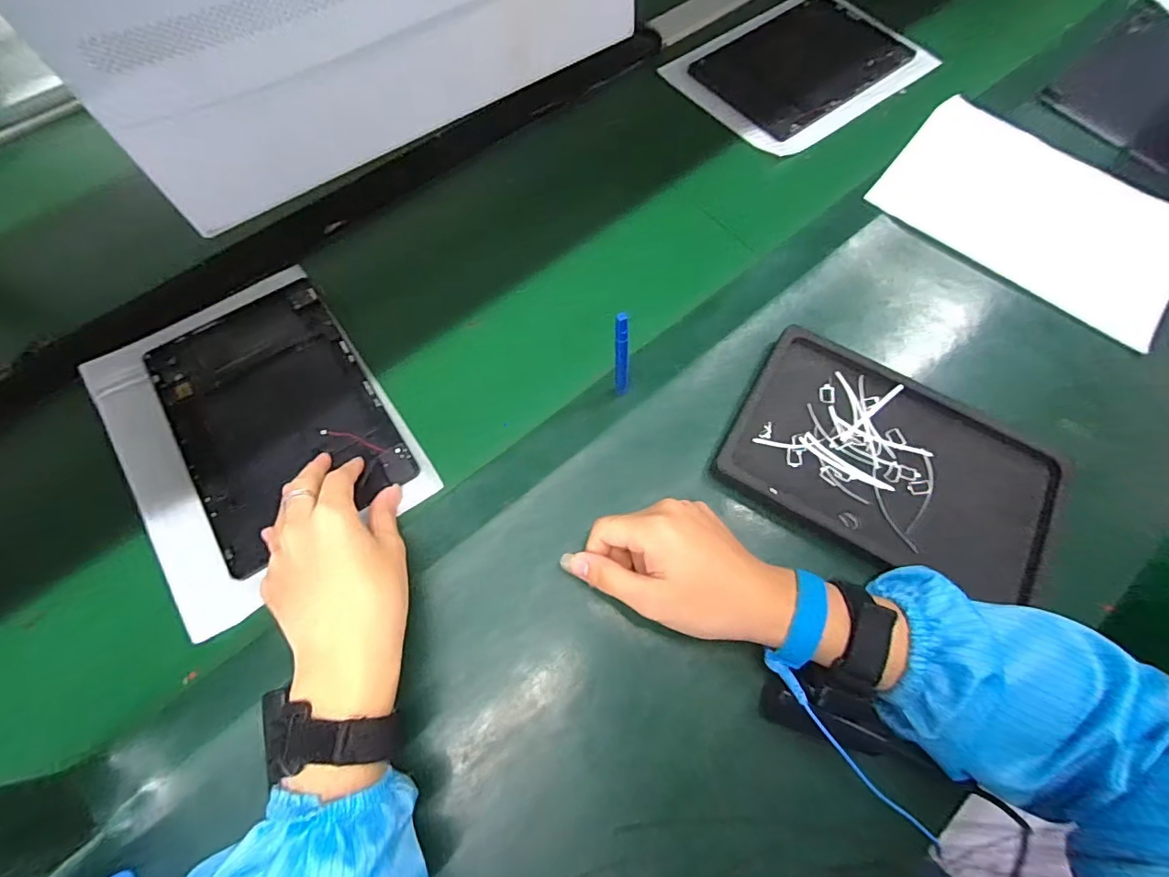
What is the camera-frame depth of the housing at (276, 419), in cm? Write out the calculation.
Opposite edges: (153, 348), (263, 569)
Actual size across the line of sight ≈ 20.8 cm
Apparent size = √((263 - 153)² + (569 - 348)²) = 247 px
Focal length ≈ 510 px
Depth = focal length · actual size / apparent size = 510 · 20.8 / 247 = 42.9 cm
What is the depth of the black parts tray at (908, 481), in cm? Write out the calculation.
Opposite edges: (745, 396), (1044, 551)
Actual size across the line of sight ≈ 26.9 cm
Apparent size = √((1044 - 745)² + (551 - 396)²) = 337 px
Depth = focal length · actual size / apparent size = 510 · 26.9 / 337 = 40.7 cm
